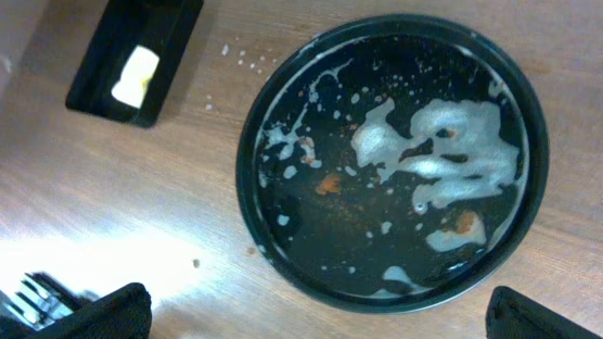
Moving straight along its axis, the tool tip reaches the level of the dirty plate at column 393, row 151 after 325 mm.
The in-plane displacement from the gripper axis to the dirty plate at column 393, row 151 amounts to 89 mm right and 80 mm down.
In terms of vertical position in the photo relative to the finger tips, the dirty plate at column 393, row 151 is further up.
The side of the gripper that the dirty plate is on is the right.
